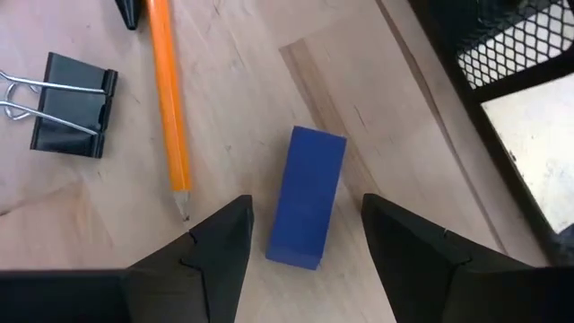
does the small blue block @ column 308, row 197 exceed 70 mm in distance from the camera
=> yes
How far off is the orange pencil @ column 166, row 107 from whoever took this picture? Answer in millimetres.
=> about 102 mm
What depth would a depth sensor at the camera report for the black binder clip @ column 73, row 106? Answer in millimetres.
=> about 98 mm
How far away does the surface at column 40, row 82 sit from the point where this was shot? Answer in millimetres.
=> about 102 mm
